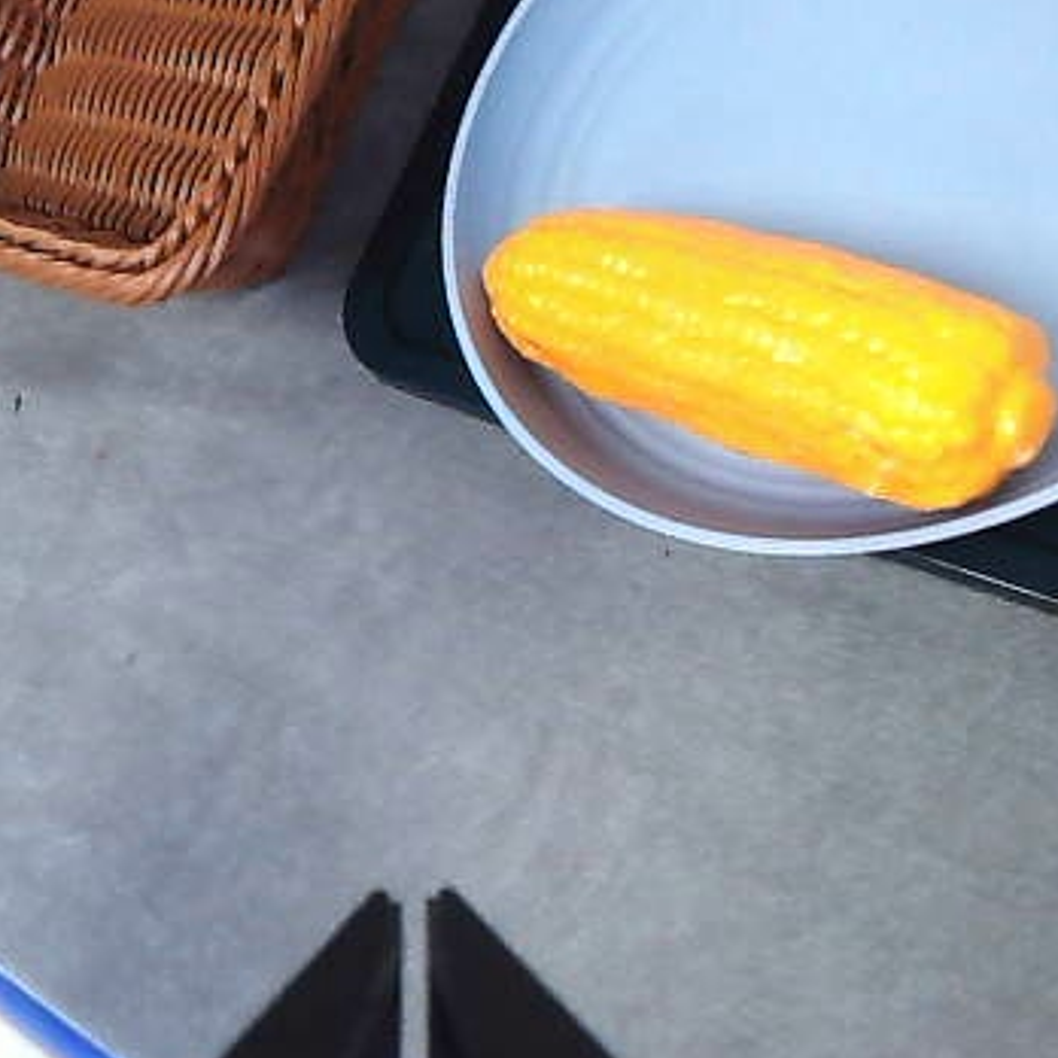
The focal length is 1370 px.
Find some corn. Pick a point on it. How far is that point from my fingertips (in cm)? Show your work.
Where the fingertips would meet: pixel (418, 929), depth ≈ 12.3 cm
Corn: pixel (770, 351), depth ≈ 28.0 cm
Ahead = object depth - fingertip depth = 28.0 - 12.3 = 15.7 cm
Right of the fingertips ≈ 7.3 cm
Down from the fingertips ≈ -8.1 cm
Total distance = sqrt(ahead^2 + right^2 + down^2) = sqrt(15.7^2 + 7.3^2 + (-8.1)^2) = 19.1 cm
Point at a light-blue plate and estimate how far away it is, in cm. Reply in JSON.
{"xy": [928, 62], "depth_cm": 32.7}
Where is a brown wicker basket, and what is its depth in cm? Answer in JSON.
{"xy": [126, 92], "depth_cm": 46.0}
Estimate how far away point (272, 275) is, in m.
0.40
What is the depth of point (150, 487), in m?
0.41
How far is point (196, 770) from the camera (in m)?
0.38
